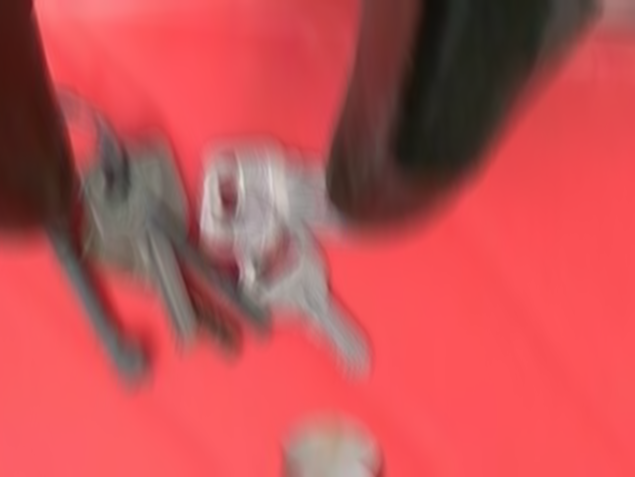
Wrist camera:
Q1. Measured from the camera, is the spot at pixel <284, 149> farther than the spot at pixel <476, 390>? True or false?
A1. false

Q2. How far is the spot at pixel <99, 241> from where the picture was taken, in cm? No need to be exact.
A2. 17 centimetres

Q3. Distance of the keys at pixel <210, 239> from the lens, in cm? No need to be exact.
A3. 18 centimetres

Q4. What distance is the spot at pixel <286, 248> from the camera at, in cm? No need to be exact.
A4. 18 centimetres

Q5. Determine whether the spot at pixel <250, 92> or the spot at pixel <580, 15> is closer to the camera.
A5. the spot at pixel <580, 15>

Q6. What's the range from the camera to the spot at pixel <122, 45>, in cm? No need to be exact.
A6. 16 centimetres

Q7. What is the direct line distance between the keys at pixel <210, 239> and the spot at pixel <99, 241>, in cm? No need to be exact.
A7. 3 centimetres

